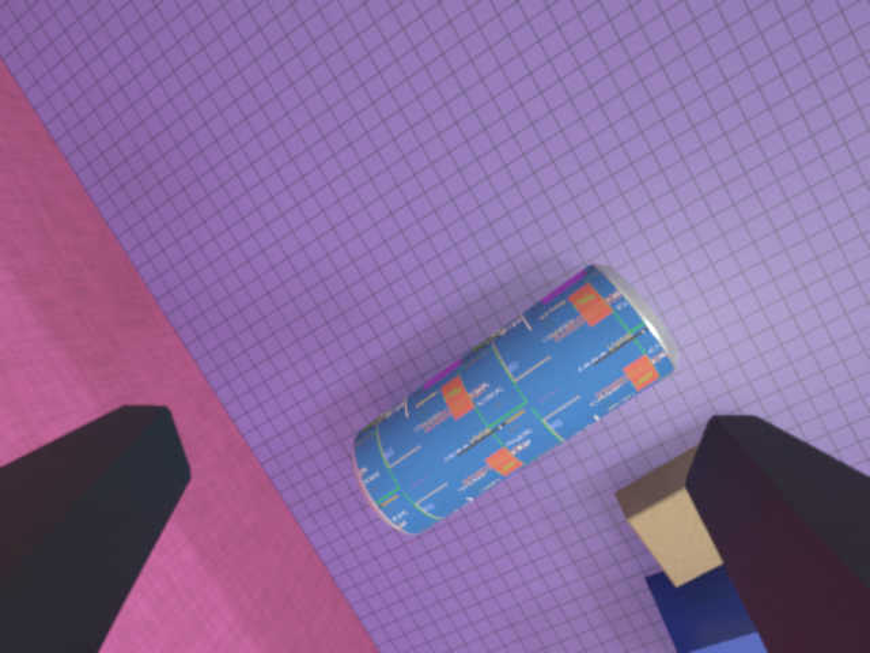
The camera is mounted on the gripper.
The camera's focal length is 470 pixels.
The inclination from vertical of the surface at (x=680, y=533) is 90 deg.
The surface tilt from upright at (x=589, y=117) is 90 deg.
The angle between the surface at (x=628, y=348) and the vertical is 86 deg.
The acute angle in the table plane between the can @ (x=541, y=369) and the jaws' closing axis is 39 deg.
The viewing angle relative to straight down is 12 deg.
